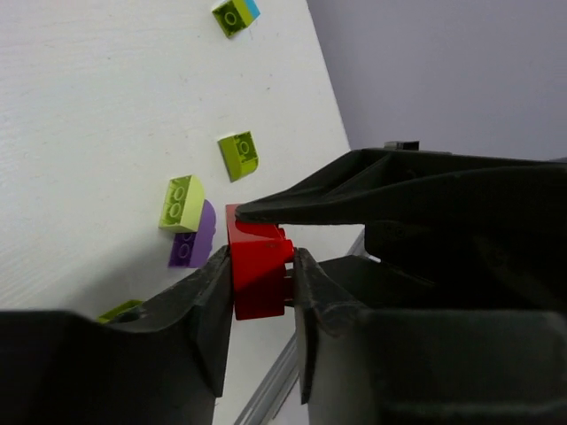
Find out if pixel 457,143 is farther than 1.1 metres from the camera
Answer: no
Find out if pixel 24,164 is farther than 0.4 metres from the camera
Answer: no
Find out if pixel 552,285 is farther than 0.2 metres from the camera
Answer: no
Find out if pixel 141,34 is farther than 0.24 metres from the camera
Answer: yes
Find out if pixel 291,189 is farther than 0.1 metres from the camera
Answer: yes
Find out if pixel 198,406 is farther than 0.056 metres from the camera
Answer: yes
